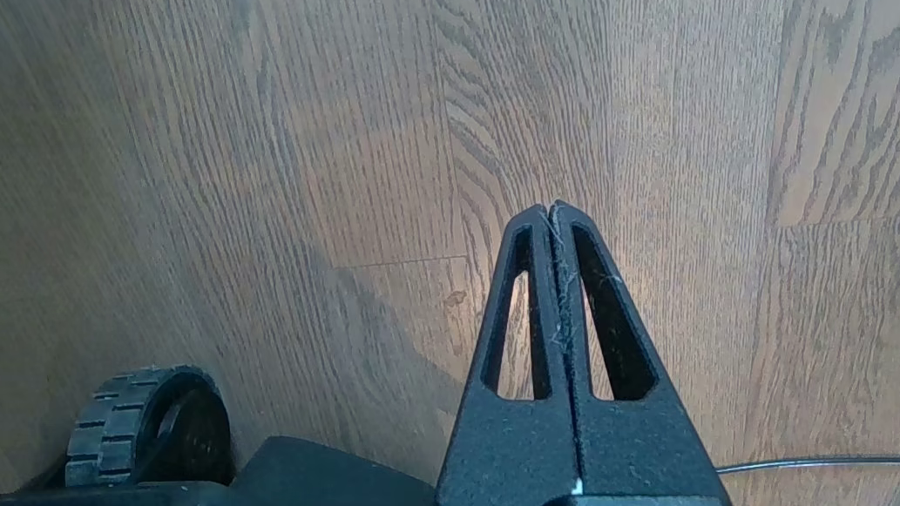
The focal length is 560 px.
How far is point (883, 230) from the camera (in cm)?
46.1
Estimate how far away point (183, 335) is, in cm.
51.5
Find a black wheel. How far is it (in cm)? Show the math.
Location: (151, 435)
Endpoints: (74, 427), (229, 424)
Apparent size = sqrt((229 - 74)^2 + (427 - 424)^2) = 155 px
Physical size: about 12.4 cm
Distance from the camera = focal length * physical size / apparent size = 560 * 12.4 / 155 = 44.8 cm
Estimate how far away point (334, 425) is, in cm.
55.5
